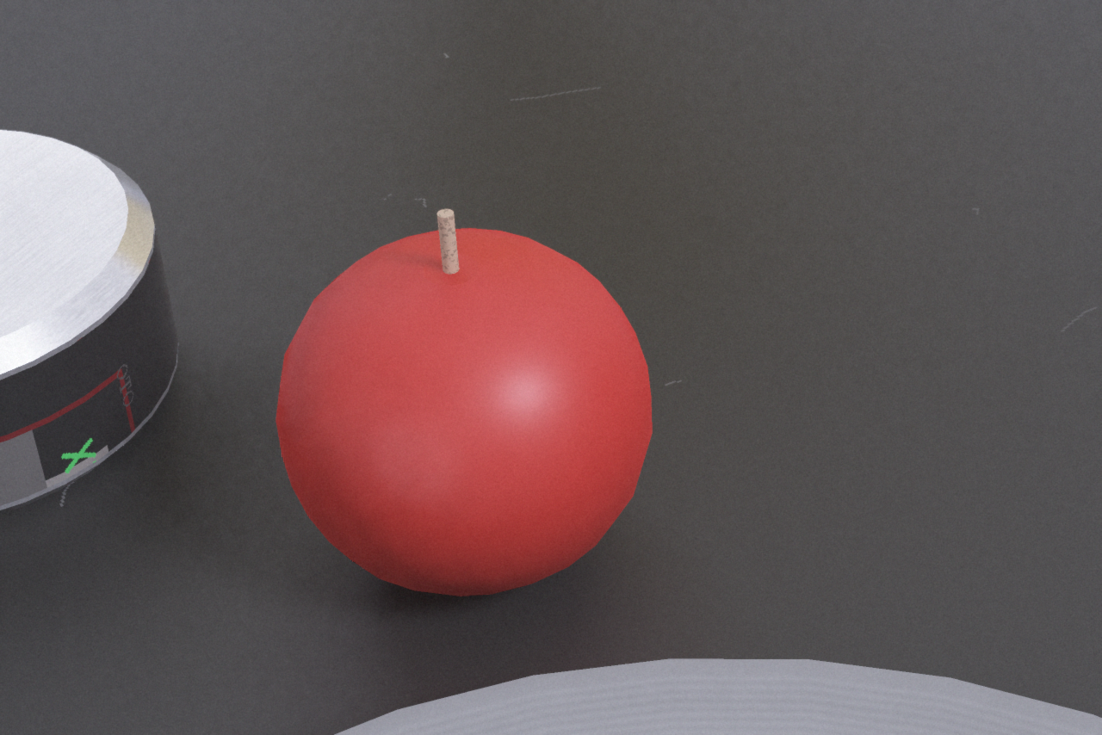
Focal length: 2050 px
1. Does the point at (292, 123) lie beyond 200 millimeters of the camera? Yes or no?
yes
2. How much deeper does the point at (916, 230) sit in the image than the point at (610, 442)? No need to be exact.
103 millimeters
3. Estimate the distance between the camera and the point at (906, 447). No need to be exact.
360 millimeters
